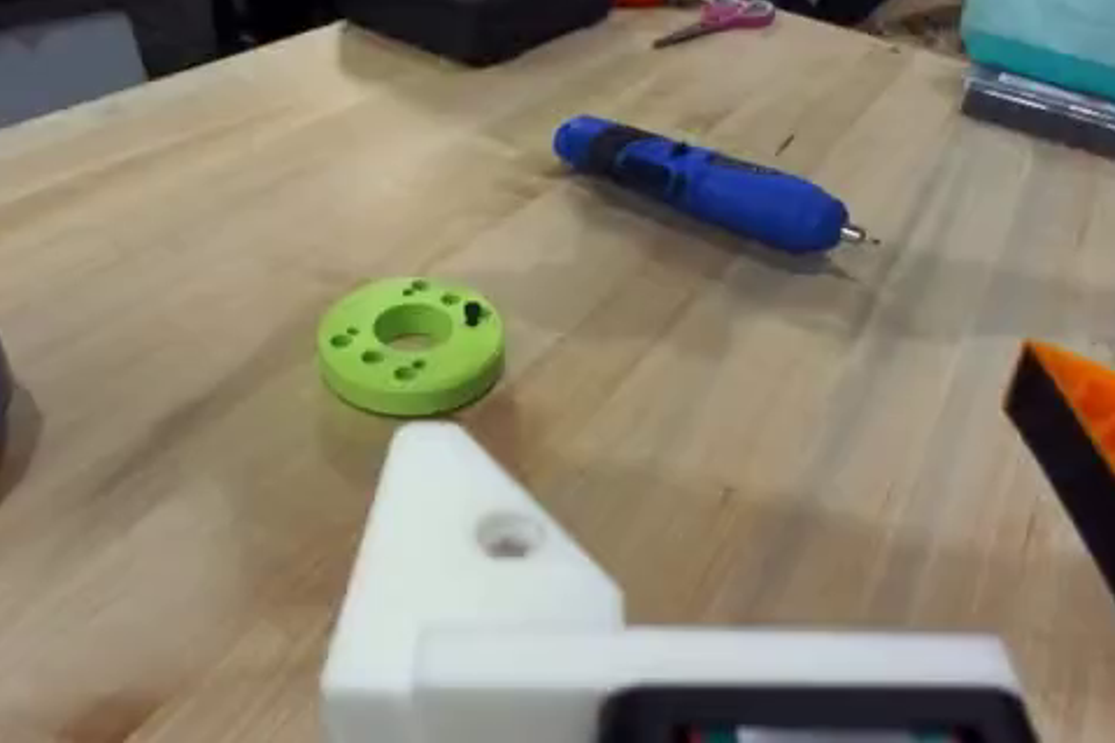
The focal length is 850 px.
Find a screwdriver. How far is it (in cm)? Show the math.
Position in the image: (743, 196)
Edge pixels: (558, 136), (867, 239)
Span in pixels = sqrt((867 - 558)^2 + (239 - 136)^2) = 326 px
Physical span ≈ 21.8 cm
Depth = focal length * physical span / span in pixels = 850 * 21.8 / 326 = 56.8 cm
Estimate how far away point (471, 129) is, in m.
0.63
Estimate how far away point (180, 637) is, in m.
0.29
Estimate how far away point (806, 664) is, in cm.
10.3
